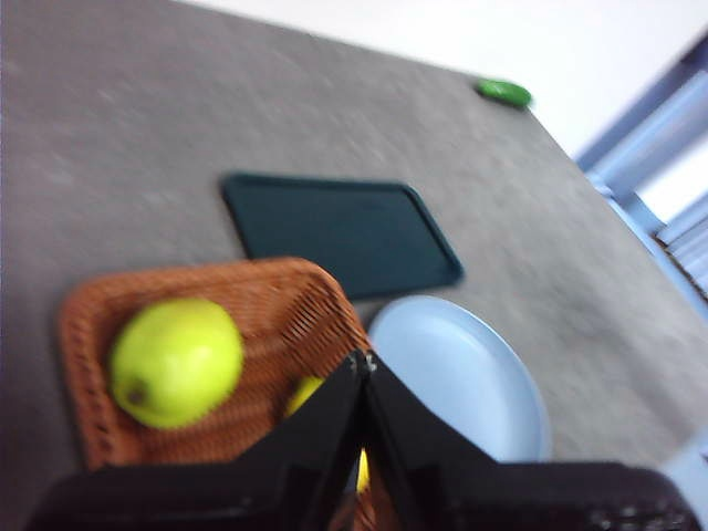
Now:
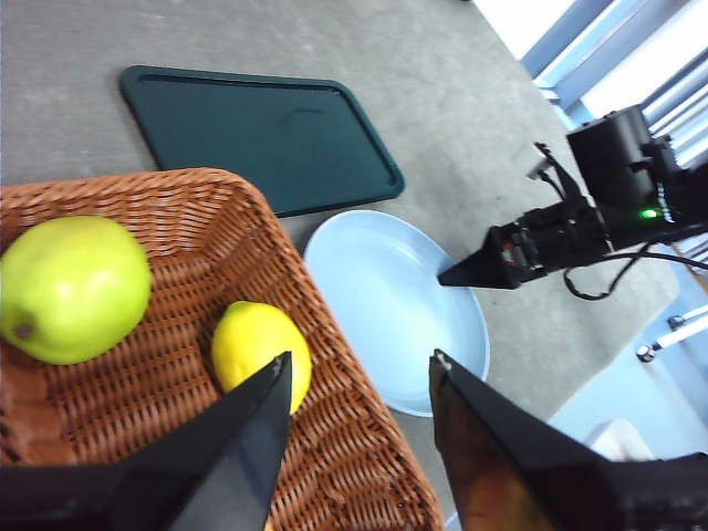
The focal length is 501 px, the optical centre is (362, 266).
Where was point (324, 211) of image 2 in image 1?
[390, 296]
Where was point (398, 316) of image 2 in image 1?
[459, 404]
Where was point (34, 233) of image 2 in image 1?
[153, 313]
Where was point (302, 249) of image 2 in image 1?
[368, 334]
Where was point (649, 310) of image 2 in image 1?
out of view
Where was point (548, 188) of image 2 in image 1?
[605, 280]
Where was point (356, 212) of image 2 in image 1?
[419, 301]
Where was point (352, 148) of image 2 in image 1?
[415, 242]
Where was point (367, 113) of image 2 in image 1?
[430, 210]
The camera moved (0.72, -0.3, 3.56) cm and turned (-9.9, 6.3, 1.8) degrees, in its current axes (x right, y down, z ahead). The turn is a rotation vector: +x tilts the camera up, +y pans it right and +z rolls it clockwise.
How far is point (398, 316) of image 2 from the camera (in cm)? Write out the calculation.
In image 1: (459, 404)
Lens distortion: small
Without the rotation = (459, 404) rotated by (9.9, -6.3, -1.8) degrees = (403, 311)
Parallax in x = 403 - 398 = 5 px, too small to triangulate
Depth ≈ 47.3 cm
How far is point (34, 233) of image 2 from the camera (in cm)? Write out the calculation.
In image 1: (153, 313)
Lens distortion: small
Without the rotation = (153, 313) rotated by (9.9, -6.3, -1.8) degrees = (86, 234)
Parallax in x = 86 - 34 = 52 px
Pixels from centre = 86 - 362 = -276 px
Depth = (focal length × move right - pixels from centre × move ahead) / parallax = (501 × 0.72 - (-276) × 3.56) / 52 = (360.72 - (-982.56)) / 52 = 1343.28 / 52 = 25.8 cm
